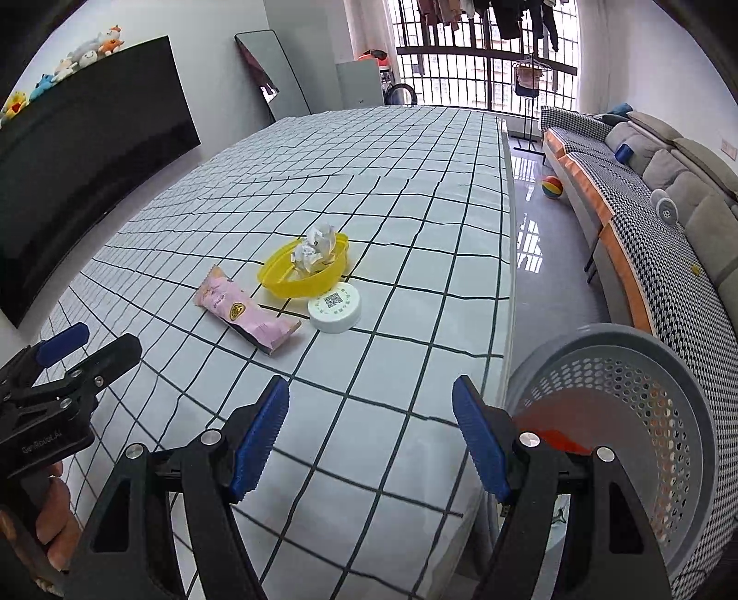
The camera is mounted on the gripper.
Measure the straight-line distance from the yellow plastic dish at 305,273 to the white round lid at 336,307.
3.7 centimeters
Which of the pink snack wrapper at 247,312 and the colourful ball at 552,187 is at the greater distance from the camera?
the colourful ball
Which one is closer up, the white round lid at 336,307 or the point at 255,521?
the point at 255,521
Check which of the point at 542,196 and the yellow plastic dish at 305,273 is farther from the camera.
the point at 542,196
Which is nearer to us in this shot, the point at 325,168 or the point at 489,99?
the point at 325,168
What's the depth of the point at 421,430 in this frame?
14.0 centimeters
How far off is the point at 499,168 from whoever took this picture?
34.1 centimeters
Where along the depth axis is the point at 528,385, counting from the camera?
17.5 centimeters
